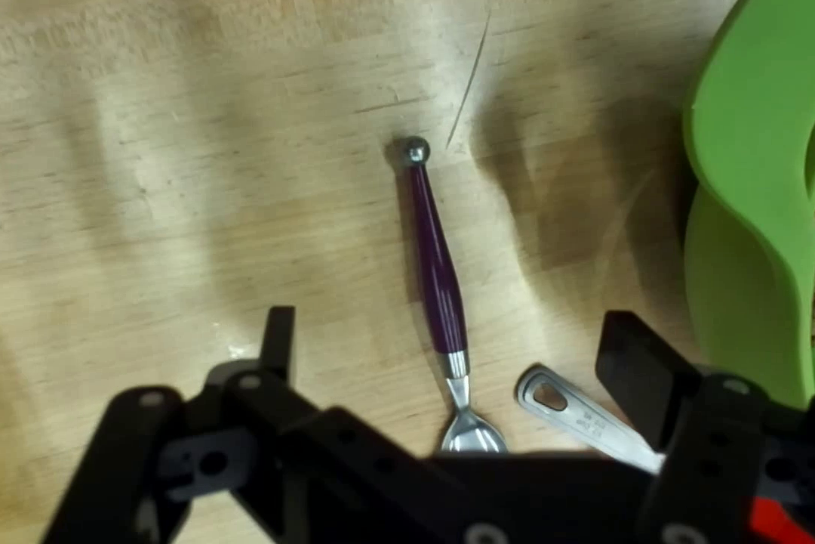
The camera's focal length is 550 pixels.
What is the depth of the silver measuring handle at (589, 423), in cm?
23.4
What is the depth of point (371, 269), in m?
0.220
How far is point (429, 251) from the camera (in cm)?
21.2
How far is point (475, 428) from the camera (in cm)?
23.5
